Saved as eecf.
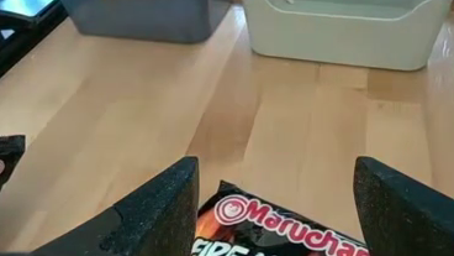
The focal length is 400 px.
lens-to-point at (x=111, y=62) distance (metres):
0.44
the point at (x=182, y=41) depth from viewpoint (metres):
0.45
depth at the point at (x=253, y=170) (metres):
0.31
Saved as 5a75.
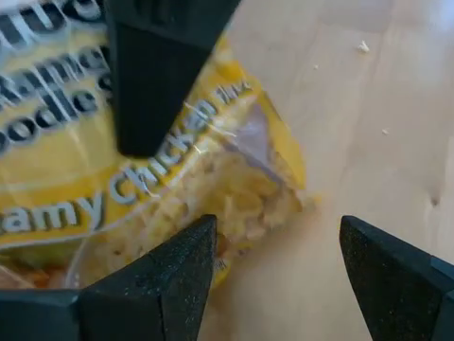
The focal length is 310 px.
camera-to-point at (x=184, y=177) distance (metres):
0.11
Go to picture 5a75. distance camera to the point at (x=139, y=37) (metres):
0.09
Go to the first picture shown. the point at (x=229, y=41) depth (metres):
0.45
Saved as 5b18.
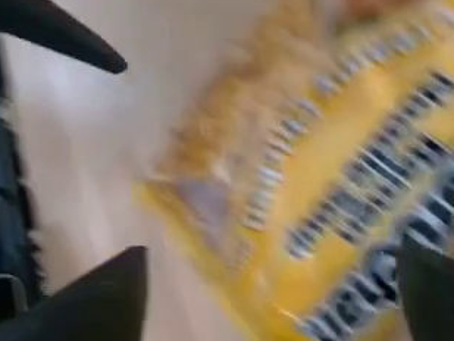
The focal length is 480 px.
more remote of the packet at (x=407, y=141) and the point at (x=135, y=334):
packet at (x=407, y=141)
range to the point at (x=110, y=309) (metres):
0.07
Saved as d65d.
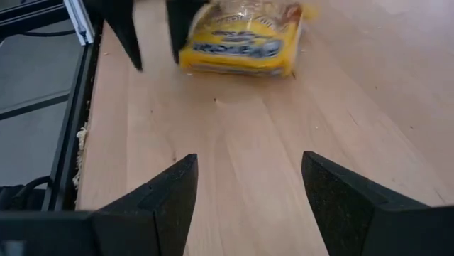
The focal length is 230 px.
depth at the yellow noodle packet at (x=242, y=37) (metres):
0.26
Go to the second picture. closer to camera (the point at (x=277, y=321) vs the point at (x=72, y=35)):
point at (x=72, y=35)
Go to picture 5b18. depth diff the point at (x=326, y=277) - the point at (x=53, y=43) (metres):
-0.03
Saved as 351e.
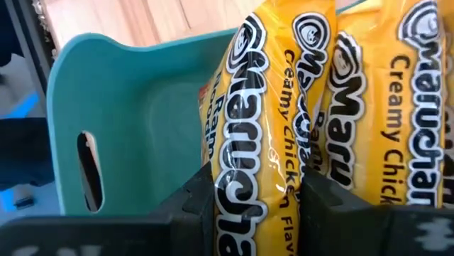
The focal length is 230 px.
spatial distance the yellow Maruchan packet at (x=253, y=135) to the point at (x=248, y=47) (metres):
0.03
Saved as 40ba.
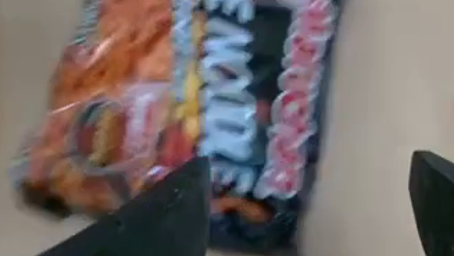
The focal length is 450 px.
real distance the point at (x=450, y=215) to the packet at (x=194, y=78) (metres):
0.10
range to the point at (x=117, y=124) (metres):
0.16
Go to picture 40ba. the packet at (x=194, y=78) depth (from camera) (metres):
0.16
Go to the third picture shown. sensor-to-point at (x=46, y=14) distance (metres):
0.17
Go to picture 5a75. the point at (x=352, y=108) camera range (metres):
0.17
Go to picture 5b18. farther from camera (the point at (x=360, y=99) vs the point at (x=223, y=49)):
point at (x=223, y=49)
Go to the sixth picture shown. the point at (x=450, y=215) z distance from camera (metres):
0.08
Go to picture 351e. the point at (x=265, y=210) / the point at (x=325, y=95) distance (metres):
0.05
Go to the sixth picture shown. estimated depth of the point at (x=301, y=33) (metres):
0.17
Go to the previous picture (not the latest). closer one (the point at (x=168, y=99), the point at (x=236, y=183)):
point at (x=236, y=183)
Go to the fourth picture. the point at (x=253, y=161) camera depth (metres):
0.19
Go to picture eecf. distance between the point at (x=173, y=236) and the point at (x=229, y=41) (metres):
0.39
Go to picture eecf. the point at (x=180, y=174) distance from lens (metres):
0.09
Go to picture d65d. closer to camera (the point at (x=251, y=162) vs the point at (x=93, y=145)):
point at (x=251, y=162)
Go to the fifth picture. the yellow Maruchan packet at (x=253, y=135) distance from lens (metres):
0.07
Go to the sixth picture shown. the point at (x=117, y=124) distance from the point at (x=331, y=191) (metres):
0.09
